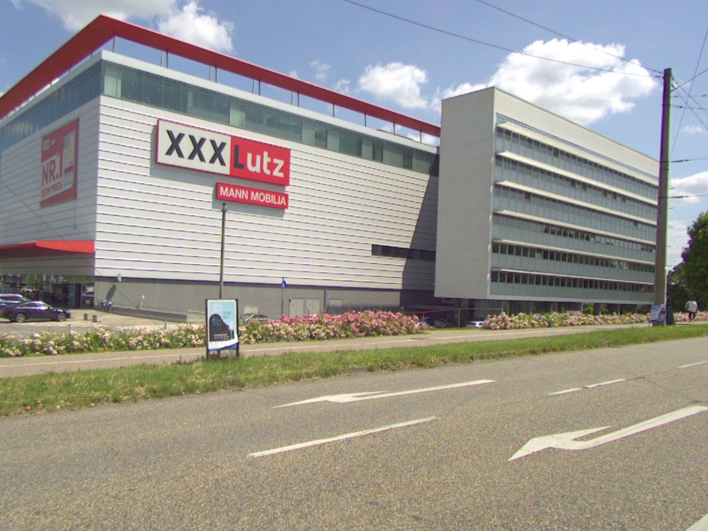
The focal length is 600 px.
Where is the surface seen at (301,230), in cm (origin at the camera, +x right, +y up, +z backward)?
(-667, 421, -7508)

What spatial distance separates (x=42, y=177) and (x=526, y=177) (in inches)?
2350

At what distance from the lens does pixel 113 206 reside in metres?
56.9

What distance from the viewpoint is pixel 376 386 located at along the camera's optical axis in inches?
392

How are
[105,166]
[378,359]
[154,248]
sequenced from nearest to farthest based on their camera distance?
[378,359] < [105,166] < [154,248]

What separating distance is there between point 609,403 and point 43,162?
71.2 metres

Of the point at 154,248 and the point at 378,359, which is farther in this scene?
the point at 154,248

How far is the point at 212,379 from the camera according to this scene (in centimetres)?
932

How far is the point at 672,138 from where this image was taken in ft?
97.8

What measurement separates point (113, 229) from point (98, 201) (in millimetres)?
2983

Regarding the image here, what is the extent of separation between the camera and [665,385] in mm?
11022

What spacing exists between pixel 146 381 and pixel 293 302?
65.9 m

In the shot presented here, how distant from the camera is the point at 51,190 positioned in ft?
210

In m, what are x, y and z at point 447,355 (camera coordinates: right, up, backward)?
(2.12, -2.00, -14.21)

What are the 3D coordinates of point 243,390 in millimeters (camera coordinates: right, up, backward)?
(-1721, -1869, -9105)

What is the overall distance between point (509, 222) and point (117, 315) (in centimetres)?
4909

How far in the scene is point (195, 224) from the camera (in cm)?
6378

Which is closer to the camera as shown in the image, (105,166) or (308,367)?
(308,367)

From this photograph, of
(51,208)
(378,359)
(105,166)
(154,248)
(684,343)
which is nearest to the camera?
(378,359)

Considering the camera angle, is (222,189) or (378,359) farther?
(222,189)

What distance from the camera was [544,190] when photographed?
82360 mm

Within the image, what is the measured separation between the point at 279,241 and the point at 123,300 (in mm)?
21208

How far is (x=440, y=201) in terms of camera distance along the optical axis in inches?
3144
